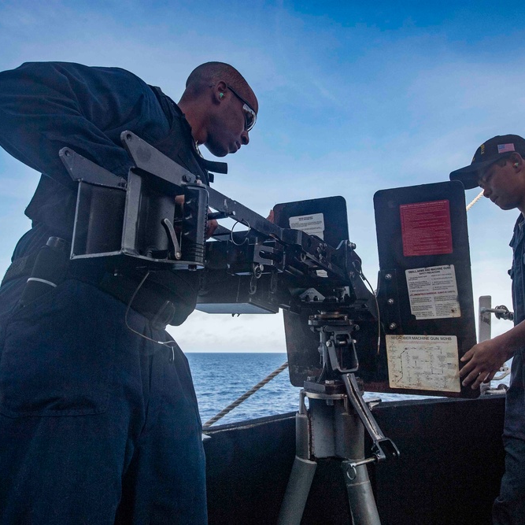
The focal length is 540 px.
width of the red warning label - 0.5 ft.
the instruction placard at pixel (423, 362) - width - 0.7 ft.
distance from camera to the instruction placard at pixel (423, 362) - 5.0 ft.
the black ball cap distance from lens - 5.6 ft.
